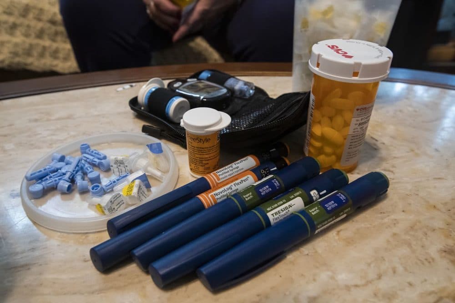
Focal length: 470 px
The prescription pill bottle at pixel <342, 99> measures 5.1 cm across.
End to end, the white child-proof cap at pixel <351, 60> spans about 6.2 cm.
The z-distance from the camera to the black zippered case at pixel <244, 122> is 42.5 cm.
